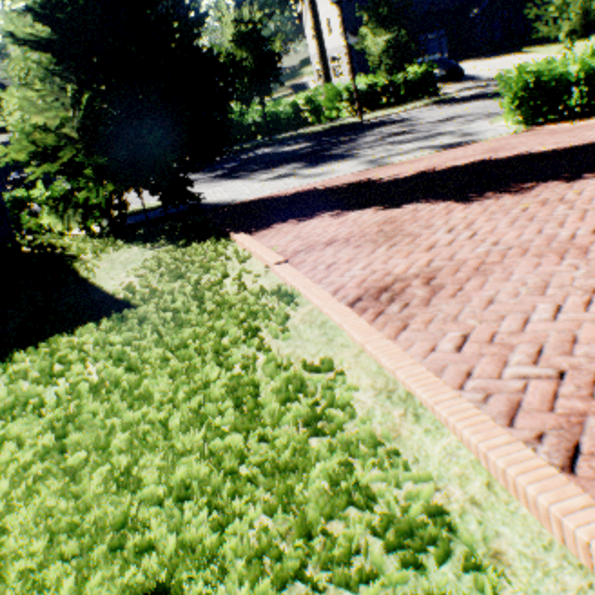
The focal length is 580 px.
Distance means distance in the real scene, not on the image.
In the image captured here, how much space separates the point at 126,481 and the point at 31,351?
312 cm

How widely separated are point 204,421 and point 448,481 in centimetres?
148

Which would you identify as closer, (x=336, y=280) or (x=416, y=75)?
(x=336, y=280)

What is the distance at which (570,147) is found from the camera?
447 inches

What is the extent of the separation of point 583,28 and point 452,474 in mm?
21629

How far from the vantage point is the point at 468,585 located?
8.69 ft

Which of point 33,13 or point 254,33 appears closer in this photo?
point 33,13

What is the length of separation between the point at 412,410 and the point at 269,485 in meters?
1.06

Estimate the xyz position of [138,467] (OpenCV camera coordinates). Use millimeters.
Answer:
(-911, 933, 3393)

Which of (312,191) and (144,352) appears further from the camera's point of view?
(312,191)

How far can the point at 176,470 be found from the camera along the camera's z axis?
3230 millimetres

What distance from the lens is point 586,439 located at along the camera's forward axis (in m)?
3.22

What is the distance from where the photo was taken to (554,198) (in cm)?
759

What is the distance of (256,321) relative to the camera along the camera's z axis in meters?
5.35

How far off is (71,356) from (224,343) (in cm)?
152

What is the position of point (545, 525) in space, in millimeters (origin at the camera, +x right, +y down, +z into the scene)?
(1028, 934, 2878)

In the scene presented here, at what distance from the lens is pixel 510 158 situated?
11.9 m

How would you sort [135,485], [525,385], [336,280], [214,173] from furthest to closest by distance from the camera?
1. [214,173]
2. [336,280]
3. [525,385]
4. [135,485]

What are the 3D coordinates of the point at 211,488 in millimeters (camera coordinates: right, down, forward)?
(-451, 930, 3082)

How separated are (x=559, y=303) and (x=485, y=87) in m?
30.8

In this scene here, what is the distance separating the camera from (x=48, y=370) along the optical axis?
500 cm

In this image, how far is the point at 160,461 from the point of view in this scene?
3399 millimetres

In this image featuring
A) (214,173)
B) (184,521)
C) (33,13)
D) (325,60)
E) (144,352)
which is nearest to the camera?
(184,521)
